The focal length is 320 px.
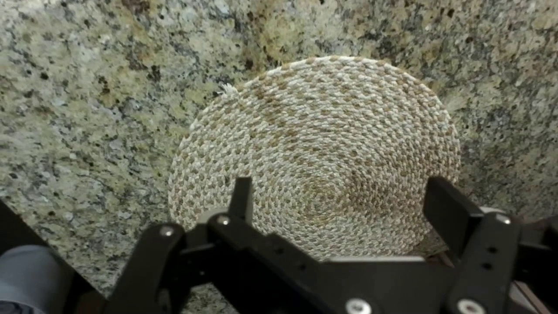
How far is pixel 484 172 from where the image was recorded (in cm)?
45.7

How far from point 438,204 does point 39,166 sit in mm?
392

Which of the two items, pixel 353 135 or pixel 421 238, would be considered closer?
pixel 353 135

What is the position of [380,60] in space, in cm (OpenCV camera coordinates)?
(10.6, -10.3, 33.9)

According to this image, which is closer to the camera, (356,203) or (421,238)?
(356,203)

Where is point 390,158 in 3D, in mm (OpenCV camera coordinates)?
(142, 1, 414)

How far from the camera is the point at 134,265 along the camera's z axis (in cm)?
9.0

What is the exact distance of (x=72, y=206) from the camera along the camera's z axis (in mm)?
382

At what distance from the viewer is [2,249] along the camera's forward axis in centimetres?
151.9

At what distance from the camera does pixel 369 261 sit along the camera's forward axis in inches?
3.82

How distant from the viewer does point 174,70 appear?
0.316 metres

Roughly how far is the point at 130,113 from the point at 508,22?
1.353 feet

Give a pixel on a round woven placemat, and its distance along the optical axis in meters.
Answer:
[322, 152], 0.394 meters

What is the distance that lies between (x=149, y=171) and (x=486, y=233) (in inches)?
13.65

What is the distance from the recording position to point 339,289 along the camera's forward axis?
0.242ft

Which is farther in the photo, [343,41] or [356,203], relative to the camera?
[356,203]

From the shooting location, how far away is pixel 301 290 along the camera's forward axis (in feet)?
0.250

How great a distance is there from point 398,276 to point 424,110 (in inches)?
13.15
